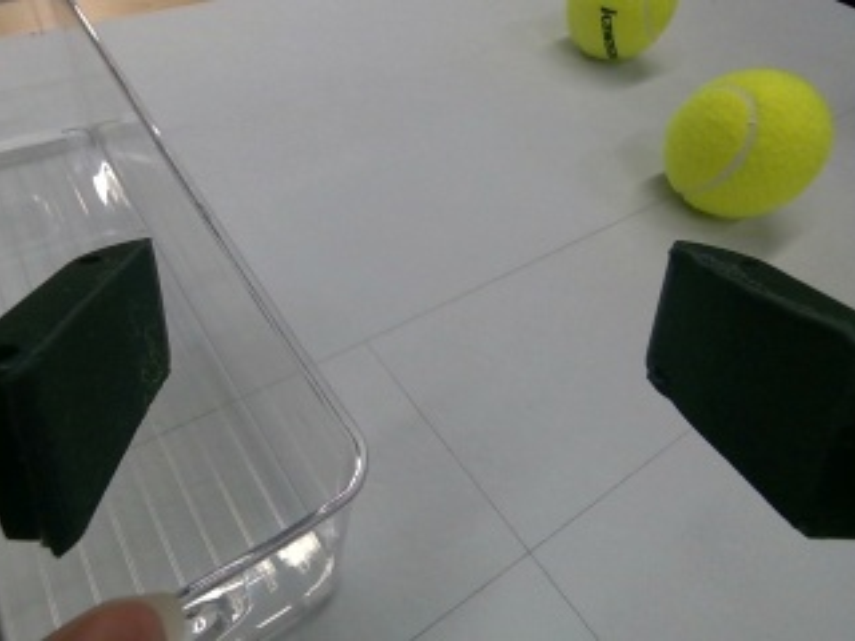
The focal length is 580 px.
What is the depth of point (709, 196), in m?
0.267
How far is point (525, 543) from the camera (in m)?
0.176
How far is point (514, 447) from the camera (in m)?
0.196
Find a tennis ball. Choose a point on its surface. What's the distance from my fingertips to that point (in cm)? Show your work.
Where the fingertips would meet: pixel (396, 295), depth ≈ 10.8 cm
Tennis ball: pixel (746, 150), depth ≈ 24.5 cm
Ahead = object depth − fingertip depth = 24.5 − 10.8 = 13.7 cm
Right of the fingertips ≈ 15.5 cm
Down from the fingertips ≈ -6.8 cm
Straight-line distance = √(ahead² + right² + down²) = √(13.7² + 15.5² + (-6.8)²) = 21.8 cm
